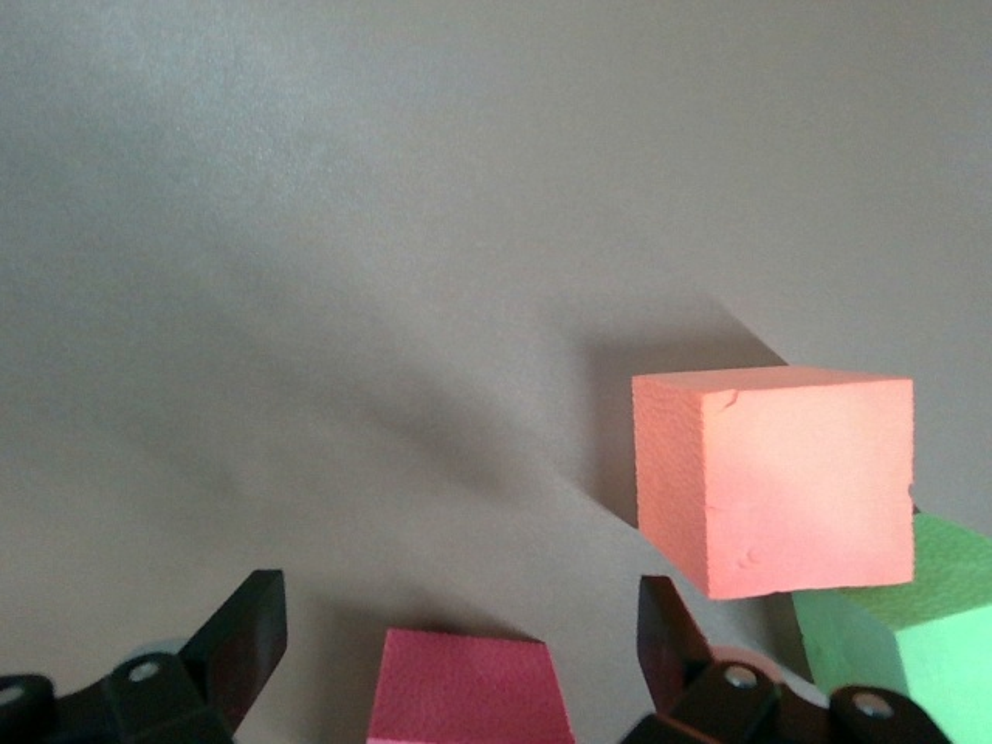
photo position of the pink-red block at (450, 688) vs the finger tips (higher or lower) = lower
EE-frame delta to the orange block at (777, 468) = right: 9 cm, then up: 4 cm, then forward: 0 cm
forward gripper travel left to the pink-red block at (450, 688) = 2 cm
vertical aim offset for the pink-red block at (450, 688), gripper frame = down: 4 cm
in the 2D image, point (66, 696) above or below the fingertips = below
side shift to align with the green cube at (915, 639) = right: 13 cm
